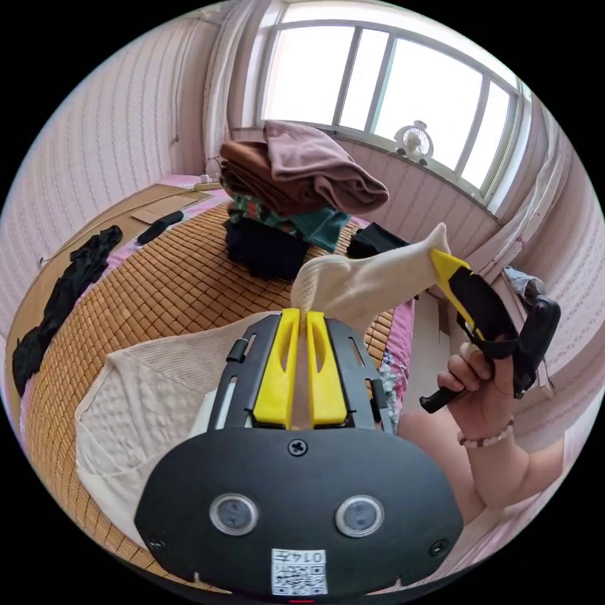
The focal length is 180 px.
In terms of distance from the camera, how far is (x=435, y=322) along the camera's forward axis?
4.952 feet

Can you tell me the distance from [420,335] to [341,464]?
1.687 meters

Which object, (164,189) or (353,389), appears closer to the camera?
(353,389)

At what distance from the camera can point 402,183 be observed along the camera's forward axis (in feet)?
3.916

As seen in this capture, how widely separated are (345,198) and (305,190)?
0.124 metres

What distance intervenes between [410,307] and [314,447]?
69.5 centimetres

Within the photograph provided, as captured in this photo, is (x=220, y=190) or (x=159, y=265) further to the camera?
(x=220, y=190)

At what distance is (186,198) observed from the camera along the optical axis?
930mm

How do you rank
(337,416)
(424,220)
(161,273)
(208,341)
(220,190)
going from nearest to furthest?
(337,416)
(208,341)
(161,273)
(220,190)
(424,220)

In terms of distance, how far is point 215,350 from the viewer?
388 mm

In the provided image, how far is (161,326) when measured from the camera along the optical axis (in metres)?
0.407

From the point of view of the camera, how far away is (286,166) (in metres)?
0.329

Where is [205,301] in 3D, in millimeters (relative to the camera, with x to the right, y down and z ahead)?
(-300, -17, 481)

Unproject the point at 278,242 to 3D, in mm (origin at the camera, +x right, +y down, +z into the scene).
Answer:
(-84, -203, 530)

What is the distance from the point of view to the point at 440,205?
1.147 metres

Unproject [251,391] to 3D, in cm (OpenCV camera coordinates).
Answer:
(-2.3, 3.5, 6.8)

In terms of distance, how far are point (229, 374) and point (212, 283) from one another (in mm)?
535

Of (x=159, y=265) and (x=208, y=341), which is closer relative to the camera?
(x=208, y=341)

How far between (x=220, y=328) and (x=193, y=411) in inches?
8.37

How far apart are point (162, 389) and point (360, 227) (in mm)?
1069

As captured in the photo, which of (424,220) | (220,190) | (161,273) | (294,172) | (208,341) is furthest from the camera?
(424,220)

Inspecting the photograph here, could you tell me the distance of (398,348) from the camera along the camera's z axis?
49.0 cm

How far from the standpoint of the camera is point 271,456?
4.3 centimetres
